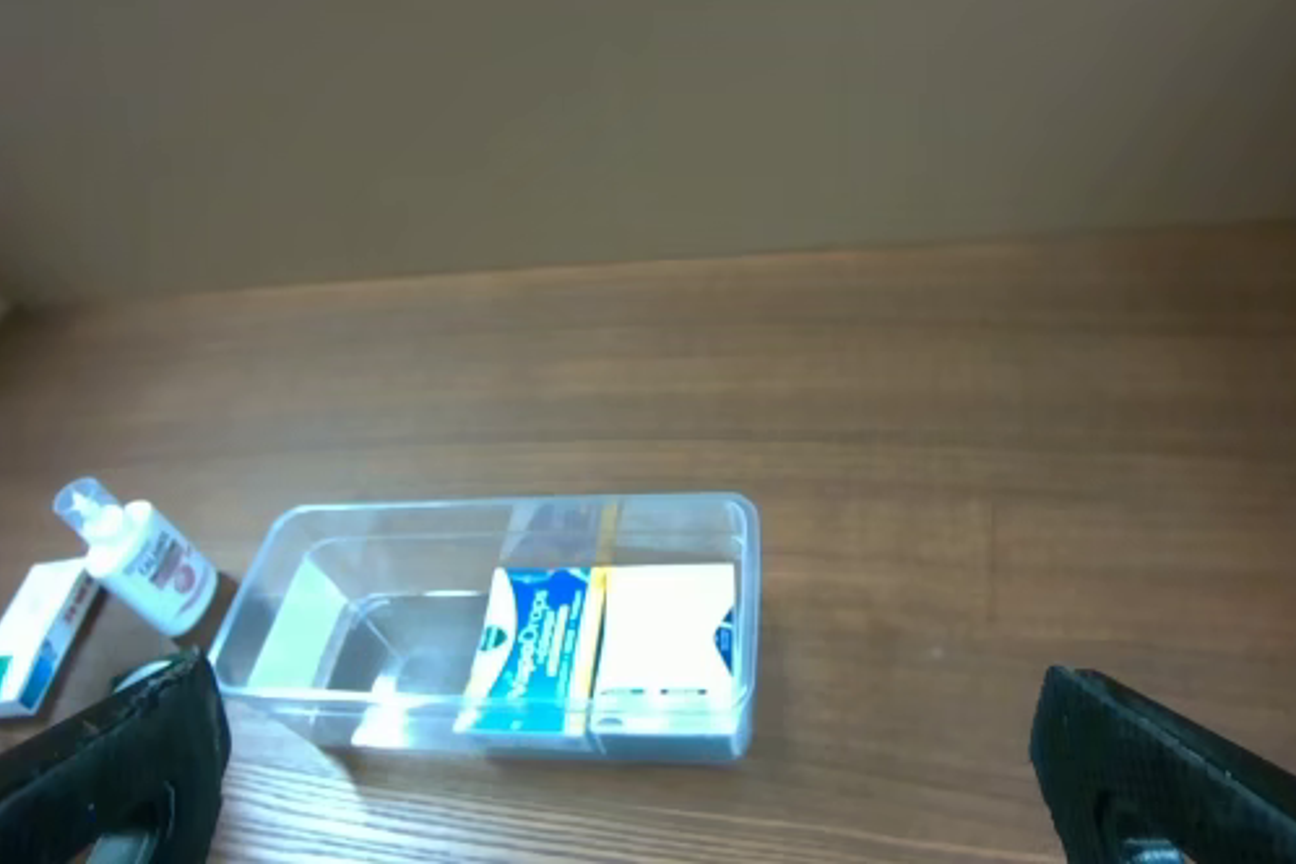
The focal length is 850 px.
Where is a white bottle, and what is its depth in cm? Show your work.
Pixel: (147, 563)
Opposite edges: (64, 490), (201, 610)
Apparent size = √((201 − 64)² + (610 − 490)²) = 182 px
Actual size ≈ 13.4 cm
Depth = focal length × actual size / apparent size = 850 × 13.4 / 182 = 62.6 cm
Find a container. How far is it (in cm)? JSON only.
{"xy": [355, 620], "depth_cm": 60.3}
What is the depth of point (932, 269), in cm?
74.4
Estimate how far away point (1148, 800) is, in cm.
7.5
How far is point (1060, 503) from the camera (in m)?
0.557
